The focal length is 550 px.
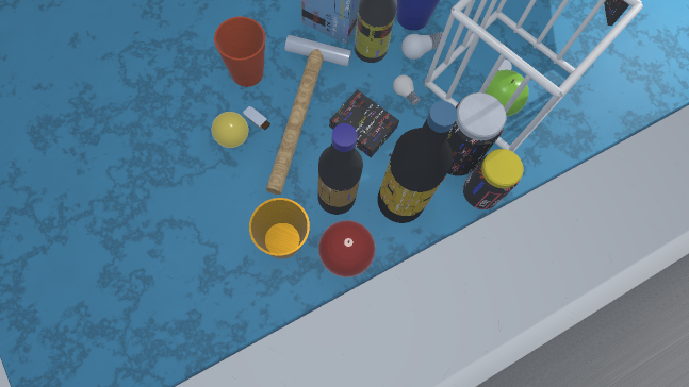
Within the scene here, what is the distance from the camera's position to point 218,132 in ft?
2.75

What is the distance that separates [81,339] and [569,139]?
82.1 cm

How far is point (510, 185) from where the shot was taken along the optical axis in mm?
770

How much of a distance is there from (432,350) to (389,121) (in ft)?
2.45

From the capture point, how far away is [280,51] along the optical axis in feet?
3.11

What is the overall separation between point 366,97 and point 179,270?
15.74 inches

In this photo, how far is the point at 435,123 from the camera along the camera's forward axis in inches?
23.06

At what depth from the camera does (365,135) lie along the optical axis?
2.870 ft

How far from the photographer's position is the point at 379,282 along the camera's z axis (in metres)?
1.45

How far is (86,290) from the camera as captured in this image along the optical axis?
80.1 centimetres

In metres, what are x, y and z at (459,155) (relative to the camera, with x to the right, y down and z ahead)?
(0.171, -0.057, 0.814)

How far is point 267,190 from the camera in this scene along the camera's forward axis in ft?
2.81

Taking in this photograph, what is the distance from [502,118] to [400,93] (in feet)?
0.68

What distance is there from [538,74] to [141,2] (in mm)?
680

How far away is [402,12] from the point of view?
36.98 inches

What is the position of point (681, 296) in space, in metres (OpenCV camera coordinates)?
(0.662, 0.202, 1.070)

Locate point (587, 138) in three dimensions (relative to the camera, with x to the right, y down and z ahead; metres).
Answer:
(0.412, -0.093, 0.926)
